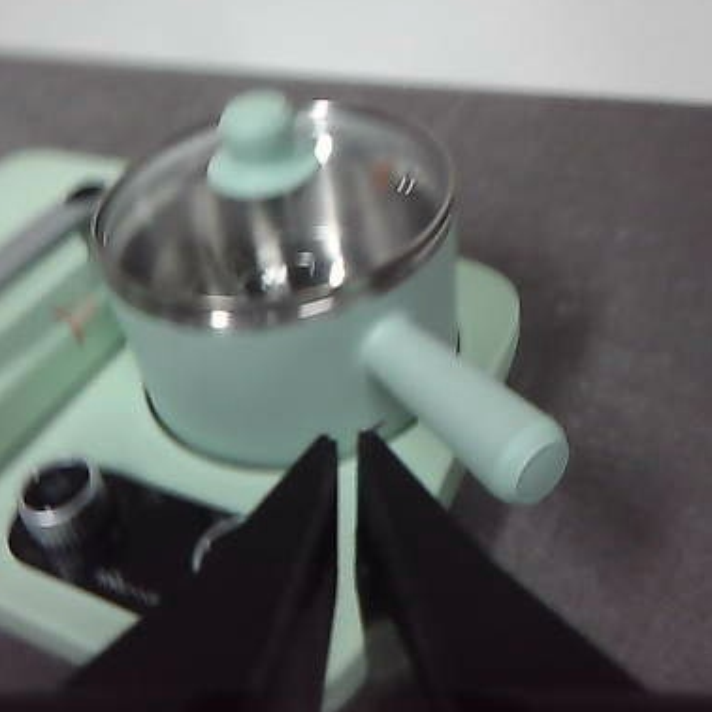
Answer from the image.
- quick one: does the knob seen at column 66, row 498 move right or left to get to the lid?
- right
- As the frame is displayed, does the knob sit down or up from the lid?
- down
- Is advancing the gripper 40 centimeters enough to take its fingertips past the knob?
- yep
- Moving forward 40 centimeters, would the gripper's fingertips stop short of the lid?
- nope
